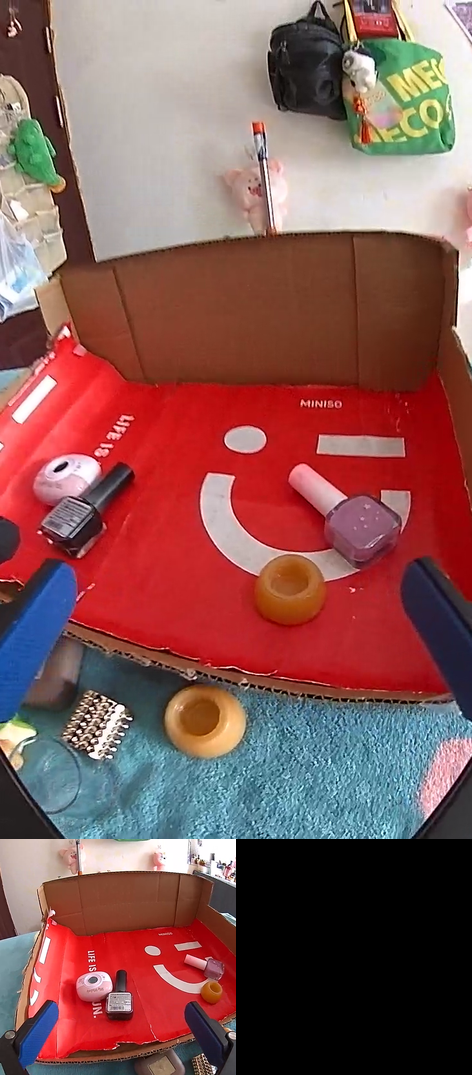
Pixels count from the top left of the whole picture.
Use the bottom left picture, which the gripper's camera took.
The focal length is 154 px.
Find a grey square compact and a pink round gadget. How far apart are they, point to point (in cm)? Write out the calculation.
Grey square compact: pixel (159, 1070), depth: about 12.7 cm
Pink round gadget: pixel (93, 986), depth: about 20.2 cm
Gap across the image: about 11.2 cm
Depth gap = 20.2 - 12.7 = 7.5 cm
Straight-line distance = sqrt(gap across the image^2 + depth gap^2) = sqrt(11.2^2 + 7.5^2) = 13.5 cm
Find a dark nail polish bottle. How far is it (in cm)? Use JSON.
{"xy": [119, 1001], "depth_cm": 19.0}
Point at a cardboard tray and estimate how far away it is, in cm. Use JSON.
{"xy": [129, 904], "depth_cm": 30.9}
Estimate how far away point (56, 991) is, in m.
0.204
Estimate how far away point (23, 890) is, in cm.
105.0
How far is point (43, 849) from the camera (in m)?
0.881
